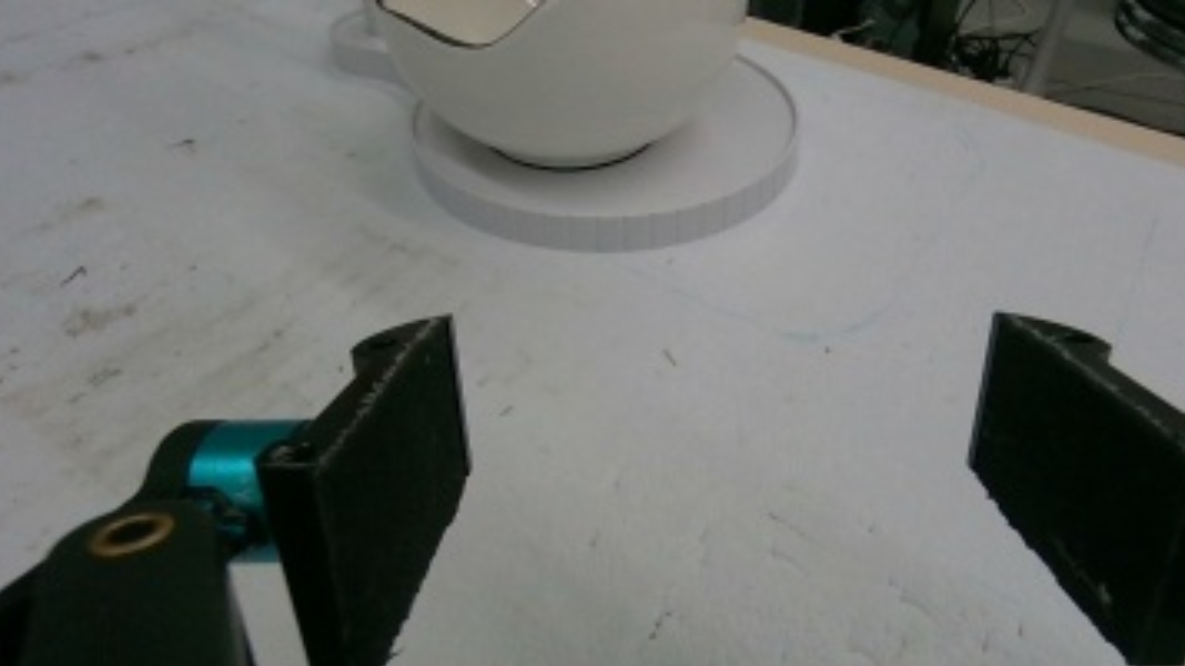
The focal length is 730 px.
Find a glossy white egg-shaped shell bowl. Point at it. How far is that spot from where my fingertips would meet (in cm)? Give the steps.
Where the fingertips would meet: pixel (718, 441), depth ≈ 11.2 cm
Glossy white egg-shaped shell bowl: pixel (567, 78), depth ≈ 23.0 cm
Forward = object depth - fingertip depth = 23.0 - 11.2 = 11.8 cm
Right of the fingertips ≈ -3.9 cm
Down from the fingertips ≈ -10.9 cm
Straight-line distance = √(forward² + right² + down²) = √(11.8² + (-3.9)² + (-10.9)²) = 16.5 cm
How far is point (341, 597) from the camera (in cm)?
7.5
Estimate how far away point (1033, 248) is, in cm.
27.5
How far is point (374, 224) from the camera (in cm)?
27.8
